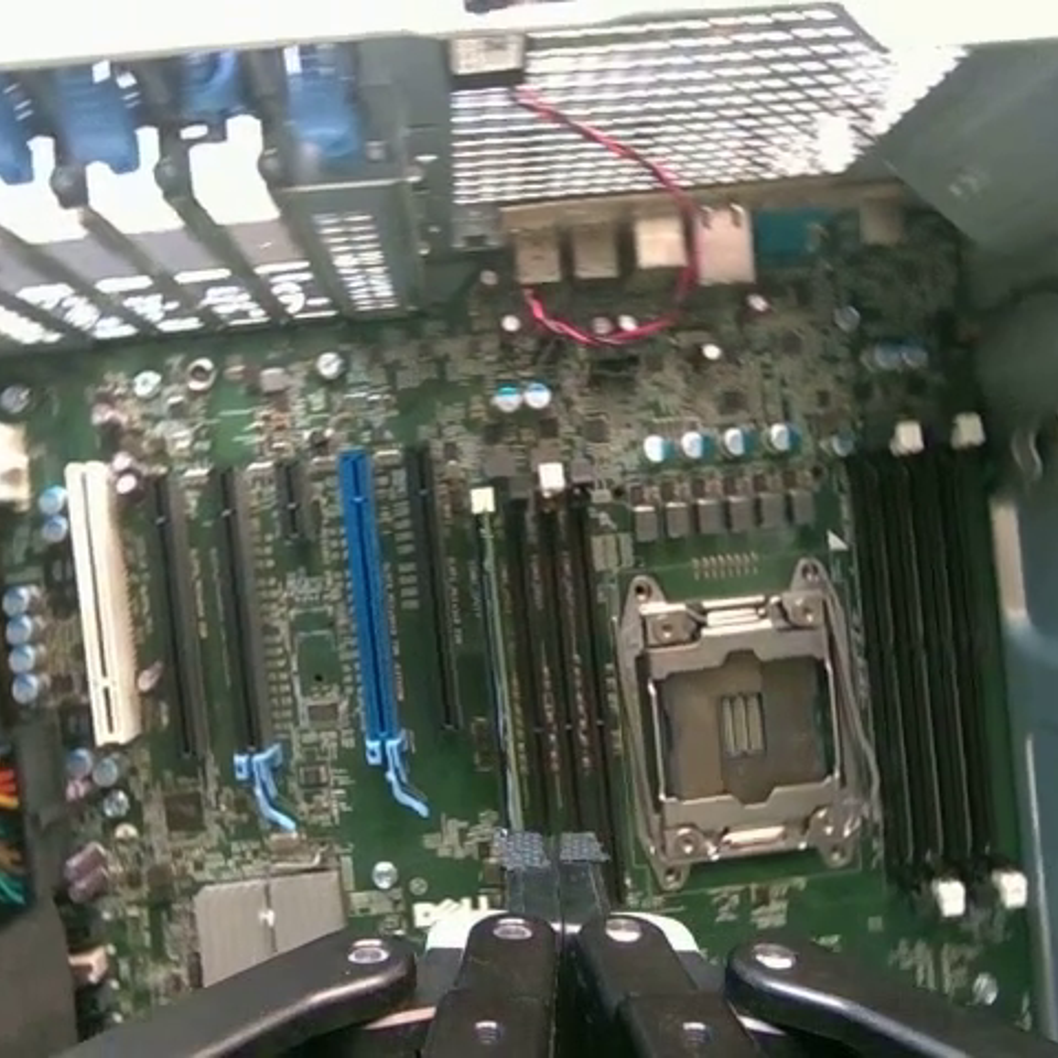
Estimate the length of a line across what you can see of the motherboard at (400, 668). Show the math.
Real span: about 31.3 cm
Edges: (28, 705), (982, 612)
Span in the image = sqrt((982 - 28)^2 + (705 - 612)^2) = 959 px
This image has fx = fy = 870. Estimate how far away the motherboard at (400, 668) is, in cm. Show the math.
Depth = focal length * real span / span in the image = 870 * 31.3 / 959 = 28.4 cm
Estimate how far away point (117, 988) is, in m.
0.278
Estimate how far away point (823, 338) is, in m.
0.289
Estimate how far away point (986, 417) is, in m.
0.290
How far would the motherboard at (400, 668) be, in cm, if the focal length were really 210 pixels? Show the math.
Depth = focal length * real span / span in the image = 210 * 31.3 / 959 = 6.9 cm
